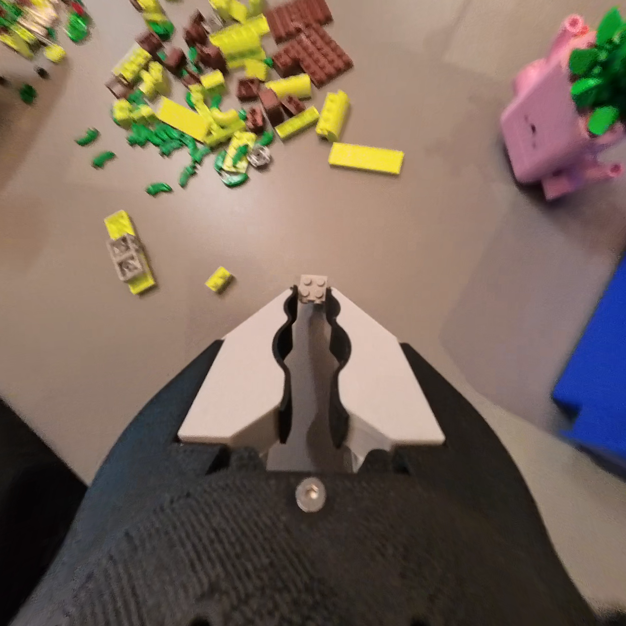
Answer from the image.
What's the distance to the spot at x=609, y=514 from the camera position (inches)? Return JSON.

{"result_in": 5.2}

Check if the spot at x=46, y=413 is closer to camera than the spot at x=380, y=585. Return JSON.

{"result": false}

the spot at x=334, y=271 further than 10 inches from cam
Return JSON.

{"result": false}

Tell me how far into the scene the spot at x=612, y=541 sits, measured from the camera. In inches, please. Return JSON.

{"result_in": 5.1}

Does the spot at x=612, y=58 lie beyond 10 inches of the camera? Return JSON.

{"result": false}

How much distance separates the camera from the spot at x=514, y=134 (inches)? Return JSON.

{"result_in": 6.1}

